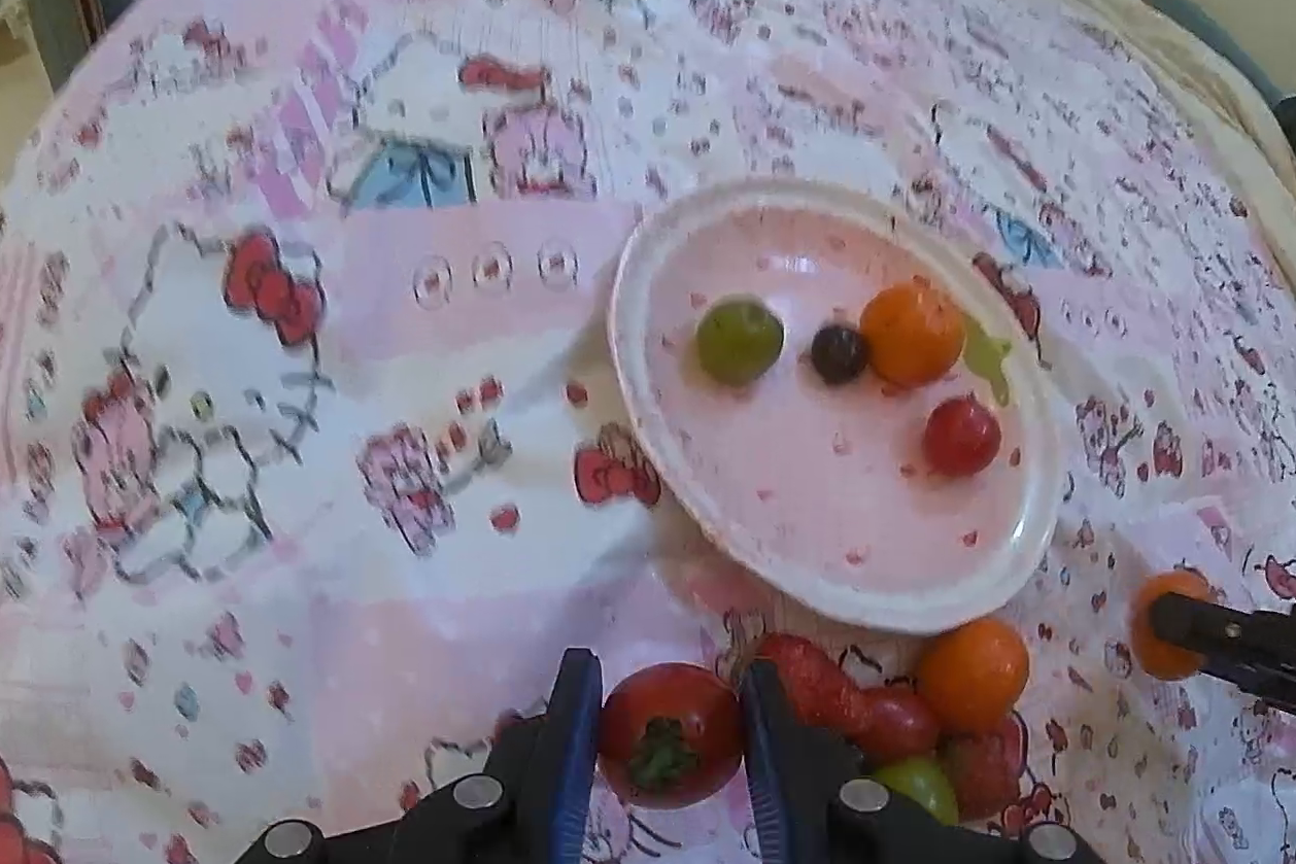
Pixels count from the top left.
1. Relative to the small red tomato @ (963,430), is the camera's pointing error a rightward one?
no
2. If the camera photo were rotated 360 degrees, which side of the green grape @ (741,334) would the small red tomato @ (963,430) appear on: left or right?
right
